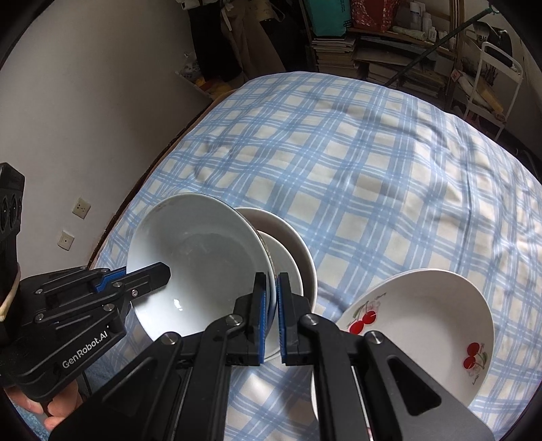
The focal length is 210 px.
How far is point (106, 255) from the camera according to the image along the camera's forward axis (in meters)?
0.317

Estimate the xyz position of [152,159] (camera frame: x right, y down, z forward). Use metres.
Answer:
(-0.663, -0.367, 1.004)

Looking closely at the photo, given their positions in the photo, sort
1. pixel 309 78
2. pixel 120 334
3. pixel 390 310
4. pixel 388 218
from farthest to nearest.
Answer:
1. pixel 309 78
2. pixel 388 218
3. pixel 390 310
4. pixel 120 334

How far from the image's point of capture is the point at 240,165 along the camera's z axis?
11.19 inches

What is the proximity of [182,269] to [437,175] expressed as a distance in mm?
303

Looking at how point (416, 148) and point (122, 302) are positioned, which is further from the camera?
point (416, 148)

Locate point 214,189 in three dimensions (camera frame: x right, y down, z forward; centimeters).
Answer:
(-7.7, -4.9, 27.7)

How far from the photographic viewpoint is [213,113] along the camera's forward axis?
16.40 inches

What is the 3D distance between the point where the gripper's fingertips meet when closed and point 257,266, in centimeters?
1.5

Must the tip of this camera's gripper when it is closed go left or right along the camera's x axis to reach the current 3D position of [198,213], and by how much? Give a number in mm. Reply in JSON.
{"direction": "left", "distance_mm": 50}

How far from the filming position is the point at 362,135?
0.847ft

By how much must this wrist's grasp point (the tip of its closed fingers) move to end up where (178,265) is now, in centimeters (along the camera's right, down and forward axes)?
(-7.5, -0.5, 2.6)

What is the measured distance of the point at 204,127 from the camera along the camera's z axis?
0.389m

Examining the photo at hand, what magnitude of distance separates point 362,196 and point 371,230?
4.0cm

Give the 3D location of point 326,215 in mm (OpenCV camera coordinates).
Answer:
(60, -10, 218)

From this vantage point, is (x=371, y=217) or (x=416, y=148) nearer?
(x=371, y=217)

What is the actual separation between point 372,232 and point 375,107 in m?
0.228

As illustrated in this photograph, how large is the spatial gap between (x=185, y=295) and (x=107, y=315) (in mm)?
81

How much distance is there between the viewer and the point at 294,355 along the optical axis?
6.5 cm

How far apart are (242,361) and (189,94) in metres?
1.272

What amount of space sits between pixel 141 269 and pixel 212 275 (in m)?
0.056

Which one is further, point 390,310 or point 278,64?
point 278,64

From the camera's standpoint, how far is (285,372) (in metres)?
0.169

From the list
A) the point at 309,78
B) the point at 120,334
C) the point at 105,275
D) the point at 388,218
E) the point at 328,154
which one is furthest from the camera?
the point at 309,78

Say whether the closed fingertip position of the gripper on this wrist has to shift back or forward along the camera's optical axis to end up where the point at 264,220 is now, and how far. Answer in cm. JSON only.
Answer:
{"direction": "forward", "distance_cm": 5.2}

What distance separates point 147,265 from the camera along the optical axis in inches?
5.46

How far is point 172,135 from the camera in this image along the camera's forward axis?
1.035 meters
